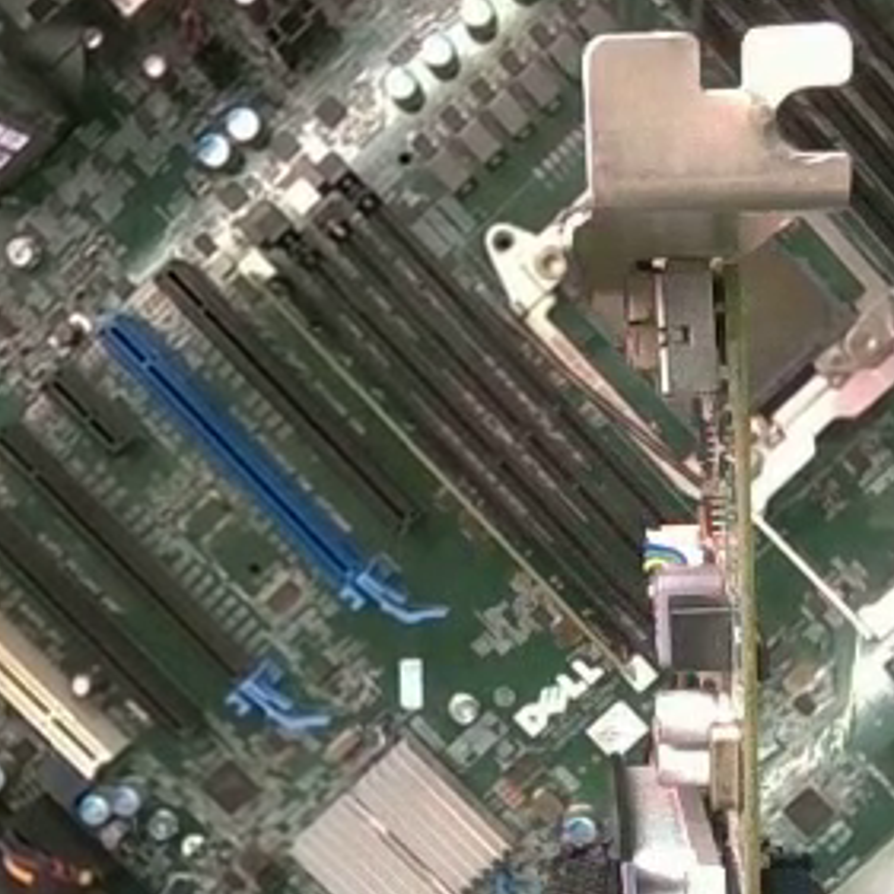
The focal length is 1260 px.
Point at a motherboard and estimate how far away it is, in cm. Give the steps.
Pixel: (233, 504)
Edges: (123, 26), (864, 861)
Span in the image = √((864 - 123)² + (861 - 26)²) = 1116 px
Physical span ≈ 29.3 cm
Distance = focal length · physical span / span in the image = 1260 · 29.3 / 1116 = 33.1 cm
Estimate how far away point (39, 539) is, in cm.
32.9
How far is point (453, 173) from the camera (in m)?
0.32
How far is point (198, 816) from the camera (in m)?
0.34
